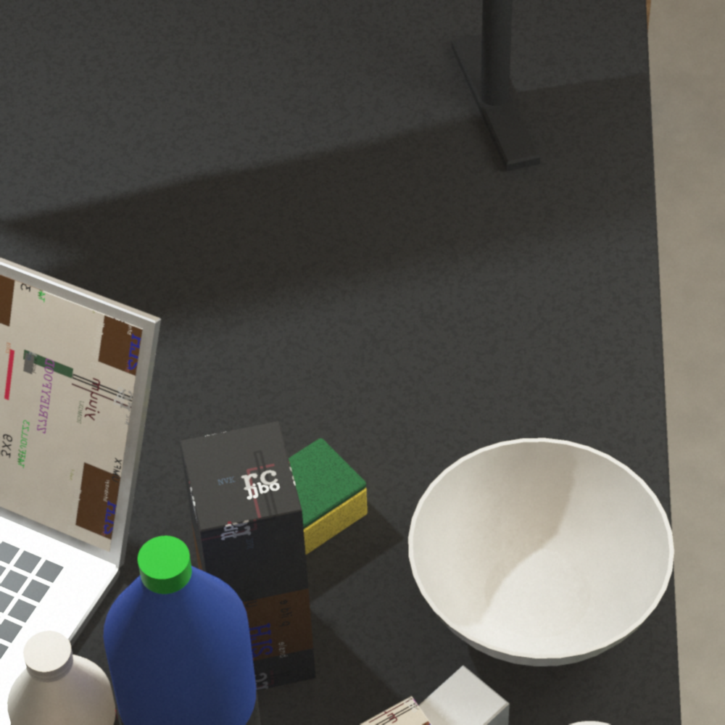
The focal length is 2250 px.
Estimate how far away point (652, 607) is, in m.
1.56
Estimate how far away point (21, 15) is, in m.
2.05
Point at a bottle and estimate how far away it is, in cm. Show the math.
Location: (180, 645)
Opposite edges: (105, 643), (248, 625)
Span in the image = √((248 - 105)² + (643 - 625)²) = 144 px
Actual span ≈ 8.7 cm
Distance from the camera = focal length × actual span / span in the image = 2250 × 8.7 / 144 = 135.9 cm
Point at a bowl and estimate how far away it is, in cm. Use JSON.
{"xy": [541, 551], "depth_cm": 166.5}
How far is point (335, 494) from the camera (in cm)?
165.8
